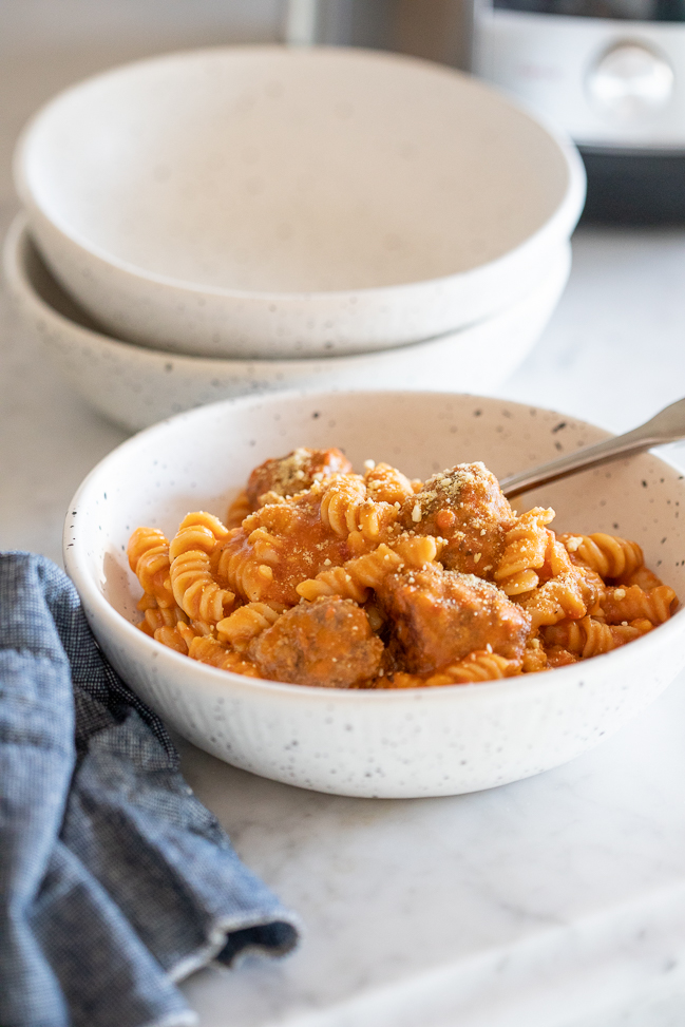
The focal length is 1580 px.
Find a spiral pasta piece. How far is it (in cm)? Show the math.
Position in the image: (372, 568)
Edges: (302, 596), (441, 540)
Span in the image = sqrt((441 - 302)^2 + (596 - 540)^2) = 150 px
Physical span ≈ 3.9 cm
Depth = focal length * physical span / span in the image = 1580 * 3.9 / 150 = 41.1 cm
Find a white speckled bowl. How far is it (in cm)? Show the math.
Position in the image: (293, 198)
Edges: (19, 190), (581, 203)
Span in the image = sqrt((581 - 19)^2 + (203 - 190)^2) = 562 px
Physical span ≈ 22.5 cm
Depth = focal length * physical span / span in the image = 1580 * 22.5 / 562 = 63.3 cm
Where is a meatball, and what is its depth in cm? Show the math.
Position in the image: (449, 619)
Edges: (381, 609), (529, 627)
Span in the image = sqrt((529 - 381)^2 + (627 - 609)^2) = 149 px
Physical span ≈ 3.8 cm
Depth = focal length * physical span / span in the image = 1580 * 3.8 / 149 = 40.3 cm
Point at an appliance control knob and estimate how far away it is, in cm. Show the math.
Position in the image: (630, 80)
Edges: (587, 82), (673, 78)
Span in the image = sqrt((673 - 587)^2 + (82 - 78)^2) = 86 px
Physical span ≈ 3.5 cm
Depth = focal length * physical span / span in the image = 1580 * 3.5 / 86 = 64.3 cm
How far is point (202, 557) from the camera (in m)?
0.433
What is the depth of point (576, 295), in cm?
67.0
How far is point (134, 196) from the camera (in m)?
0.640
